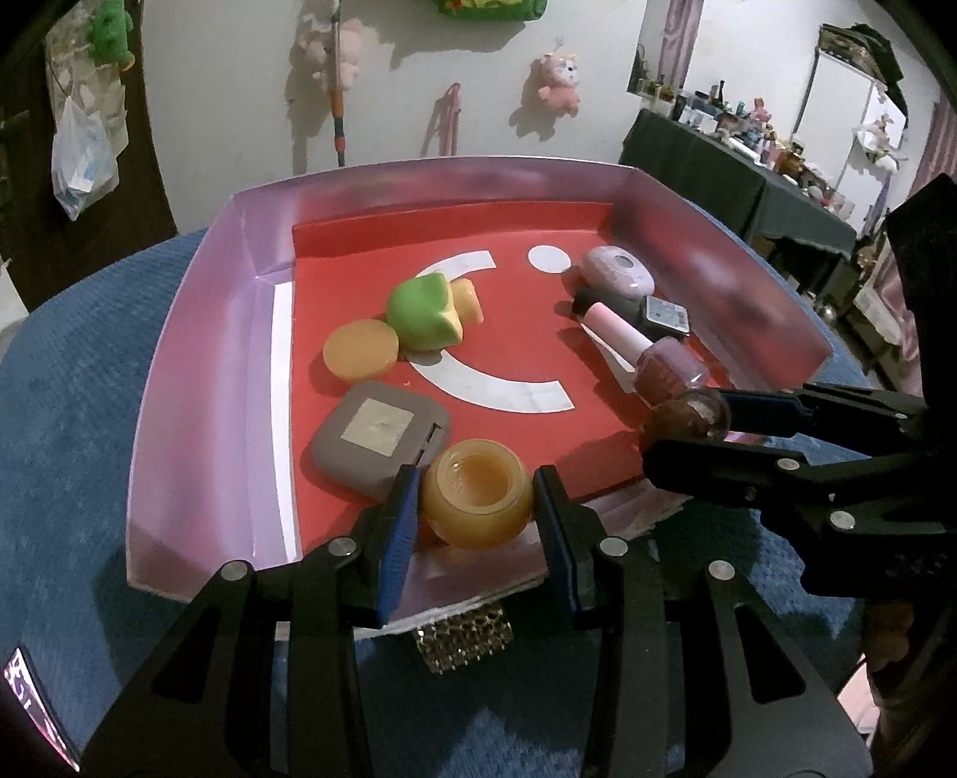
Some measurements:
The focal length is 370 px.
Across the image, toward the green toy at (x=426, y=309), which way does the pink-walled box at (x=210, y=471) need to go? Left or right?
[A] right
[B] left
A
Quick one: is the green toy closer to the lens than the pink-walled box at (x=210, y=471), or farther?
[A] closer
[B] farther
B
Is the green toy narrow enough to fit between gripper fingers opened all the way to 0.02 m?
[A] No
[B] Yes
A
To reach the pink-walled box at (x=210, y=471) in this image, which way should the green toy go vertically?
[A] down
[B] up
A
